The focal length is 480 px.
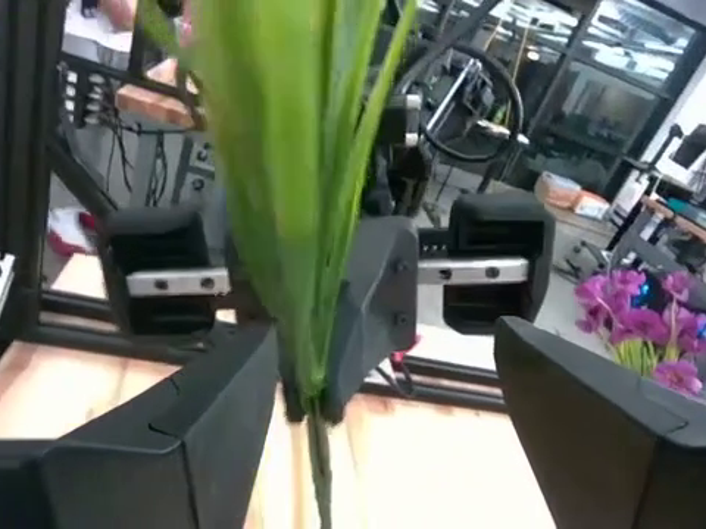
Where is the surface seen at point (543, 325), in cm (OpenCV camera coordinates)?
(119.8, 38.3, 299.6)

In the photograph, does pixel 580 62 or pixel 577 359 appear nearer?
pixel 577 359

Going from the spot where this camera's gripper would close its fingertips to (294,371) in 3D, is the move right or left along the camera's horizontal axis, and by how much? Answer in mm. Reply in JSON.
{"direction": "left", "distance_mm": 27}

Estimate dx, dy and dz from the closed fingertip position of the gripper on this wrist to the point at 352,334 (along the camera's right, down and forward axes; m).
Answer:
(-0.011, 0.005, 0.044)

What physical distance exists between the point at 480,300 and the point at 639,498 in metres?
0.156

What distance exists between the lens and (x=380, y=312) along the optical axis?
18.3 cm

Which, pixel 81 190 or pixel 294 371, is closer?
pixel 294 371

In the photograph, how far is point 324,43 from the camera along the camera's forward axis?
96 mm

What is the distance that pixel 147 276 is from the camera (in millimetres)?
205

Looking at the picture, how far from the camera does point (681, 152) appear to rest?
3.800 m

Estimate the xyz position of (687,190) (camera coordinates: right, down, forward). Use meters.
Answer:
(2.599, -0.577, 3.661)

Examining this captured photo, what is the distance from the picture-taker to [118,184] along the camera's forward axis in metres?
1.593

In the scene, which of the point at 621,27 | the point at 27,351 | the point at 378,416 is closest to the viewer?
the point at 27,351

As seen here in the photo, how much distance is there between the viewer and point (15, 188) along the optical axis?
433mm

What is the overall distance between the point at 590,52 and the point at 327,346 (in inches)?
225.93

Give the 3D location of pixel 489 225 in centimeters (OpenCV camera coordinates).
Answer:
(5.5, -1.6, 19.2)

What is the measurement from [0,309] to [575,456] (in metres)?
0.543

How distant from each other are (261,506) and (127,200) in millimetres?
1388

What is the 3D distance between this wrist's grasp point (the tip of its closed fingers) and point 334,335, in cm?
4.5

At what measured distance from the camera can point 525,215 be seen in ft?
0.617

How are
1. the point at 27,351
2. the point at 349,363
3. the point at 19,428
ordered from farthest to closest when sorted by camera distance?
the point at 27,351 > the point at 19,428 > the point at 349,363

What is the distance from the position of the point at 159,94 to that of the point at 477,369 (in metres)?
1.318

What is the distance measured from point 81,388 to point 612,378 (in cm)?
53.6

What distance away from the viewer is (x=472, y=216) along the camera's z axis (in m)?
0.192

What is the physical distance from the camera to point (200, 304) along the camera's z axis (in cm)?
22.1

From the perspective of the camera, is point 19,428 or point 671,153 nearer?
point 19,428

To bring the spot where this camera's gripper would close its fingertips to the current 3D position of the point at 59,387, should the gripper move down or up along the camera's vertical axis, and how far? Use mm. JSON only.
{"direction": "down", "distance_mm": 107}
